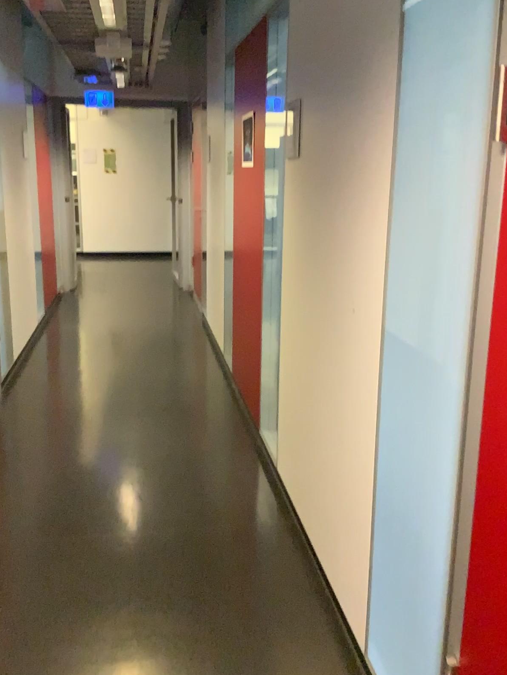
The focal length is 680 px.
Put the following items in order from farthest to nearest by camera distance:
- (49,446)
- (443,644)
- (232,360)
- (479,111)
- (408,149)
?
(232,360), (49,446), (408,149), (443,644), (479,111)

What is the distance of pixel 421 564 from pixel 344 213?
102 centimetres

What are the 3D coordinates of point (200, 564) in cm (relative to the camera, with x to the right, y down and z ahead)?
(-19, 83, 253)

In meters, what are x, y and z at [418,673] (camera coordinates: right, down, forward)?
(0.38, 0.77, 1.60)

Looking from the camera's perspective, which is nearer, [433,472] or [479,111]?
[479,111]

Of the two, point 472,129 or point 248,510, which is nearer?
point 472,129

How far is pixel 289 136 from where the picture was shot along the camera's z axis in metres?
2.71

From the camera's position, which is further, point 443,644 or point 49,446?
point 49,446

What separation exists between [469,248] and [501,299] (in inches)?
6.7

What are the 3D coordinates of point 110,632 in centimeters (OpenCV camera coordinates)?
(-45, 92, 217)

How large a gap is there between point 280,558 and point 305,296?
0.99 meters

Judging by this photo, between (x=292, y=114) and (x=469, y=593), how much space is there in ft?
6.29

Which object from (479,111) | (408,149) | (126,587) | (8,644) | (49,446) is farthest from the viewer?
(49,446)

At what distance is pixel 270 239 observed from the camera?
140 inches

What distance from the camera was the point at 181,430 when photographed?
3796mm

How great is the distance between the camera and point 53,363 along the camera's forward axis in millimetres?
4879

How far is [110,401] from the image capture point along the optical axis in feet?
13.8

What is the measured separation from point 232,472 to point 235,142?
1800mm

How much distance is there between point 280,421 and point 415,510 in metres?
1.56

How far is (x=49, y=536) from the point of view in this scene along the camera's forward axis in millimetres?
2687

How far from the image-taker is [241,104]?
11.9 feet

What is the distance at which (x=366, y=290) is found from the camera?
1939mm

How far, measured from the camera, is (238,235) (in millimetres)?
3827
